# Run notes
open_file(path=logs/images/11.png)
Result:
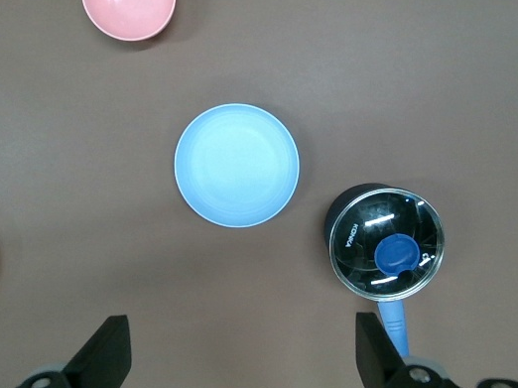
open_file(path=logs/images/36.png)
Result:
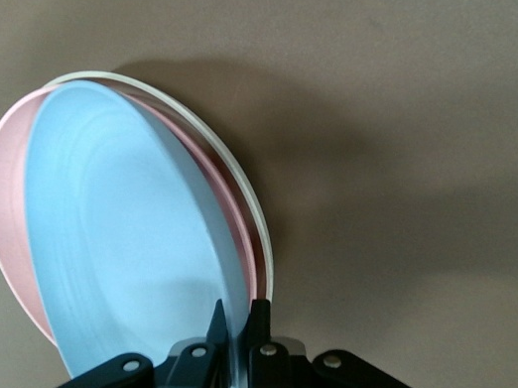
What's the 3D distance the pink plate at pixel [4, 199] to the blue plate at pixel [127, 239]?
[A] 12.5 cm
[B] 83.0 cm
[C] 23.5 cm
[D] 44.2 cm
A

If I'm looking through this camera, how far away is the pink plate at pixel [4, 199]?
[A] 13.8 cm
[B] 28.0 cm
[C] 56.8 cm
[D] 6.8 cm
B

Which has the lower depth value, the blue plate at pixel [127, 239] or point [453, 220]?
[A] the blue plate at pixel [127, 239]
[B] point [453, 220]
B

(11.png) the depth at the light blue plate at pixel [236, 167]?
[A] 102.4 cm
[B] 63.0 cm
B

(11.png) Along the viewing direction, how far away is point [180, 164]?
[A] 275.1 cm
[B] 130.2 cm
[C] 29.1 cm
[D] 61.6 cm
D

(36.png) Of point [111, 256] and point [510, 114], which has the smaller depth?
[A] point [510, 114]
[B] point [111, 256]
A

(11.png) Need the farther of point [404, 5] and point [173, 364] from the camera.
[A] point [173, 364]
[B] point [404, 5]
A

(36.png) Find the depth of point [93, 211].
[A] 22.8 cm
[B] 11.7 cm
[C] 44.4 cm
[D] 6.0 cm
A

